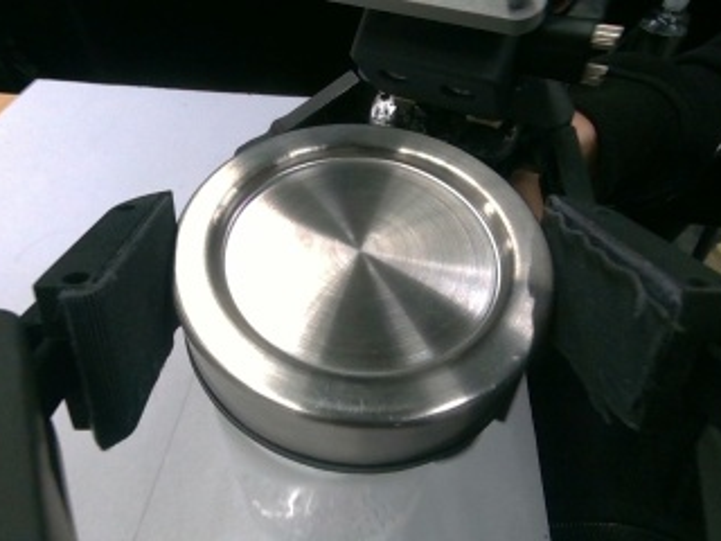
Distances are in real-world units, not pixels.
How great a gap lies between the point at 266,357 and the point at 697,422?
69mm

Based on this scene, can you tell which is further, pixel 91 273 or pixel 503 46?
pixel 503 46

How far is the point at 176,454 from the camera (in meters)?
0.258

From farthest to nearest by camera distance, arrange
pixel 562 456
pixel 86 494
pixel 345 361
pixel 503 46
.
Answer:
pixel 562 456, pixel 86 494, pixel 503 46, pixel 345 361

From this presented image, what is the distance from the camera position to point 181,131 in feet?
1.567

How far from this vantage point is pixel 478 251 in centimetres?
10.0

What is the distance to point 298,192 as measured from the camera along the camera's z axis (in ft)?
0.345

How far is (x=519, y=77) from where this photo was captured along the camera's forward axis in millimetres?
143

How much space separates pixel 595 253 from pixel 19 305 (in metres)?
0.363

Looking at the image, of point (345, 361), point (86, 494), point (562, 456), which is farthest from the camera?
point (562, 456)

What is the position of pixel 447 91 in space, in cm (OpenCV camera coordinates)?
(2.4, -5.1, 13.9)

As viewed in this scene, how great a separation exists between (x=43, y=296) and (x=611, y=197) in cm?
27.7

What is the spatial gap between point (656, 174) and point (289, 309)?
26.6 cm

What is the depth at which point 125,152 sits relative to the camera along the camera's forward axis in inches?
17.72

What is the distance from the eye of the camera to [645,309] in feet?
0.262

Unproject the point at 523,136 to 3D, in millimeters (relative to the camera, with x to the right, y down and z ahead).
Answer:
(51, -42, 158)

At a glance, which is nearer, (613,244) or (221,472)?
(613,244)

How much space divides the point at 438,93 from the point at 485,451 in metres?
0.203

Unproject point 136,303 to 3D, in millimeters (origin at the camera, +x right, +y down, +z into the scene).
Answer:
(-39, 6, 82)

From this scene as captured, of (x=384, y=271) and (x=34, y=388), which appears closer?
(x=34, y=388)

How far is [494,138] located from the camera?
0.508 feet

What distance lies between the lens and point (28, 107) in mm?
504

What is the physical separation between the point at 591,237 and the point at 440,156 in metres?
0.038
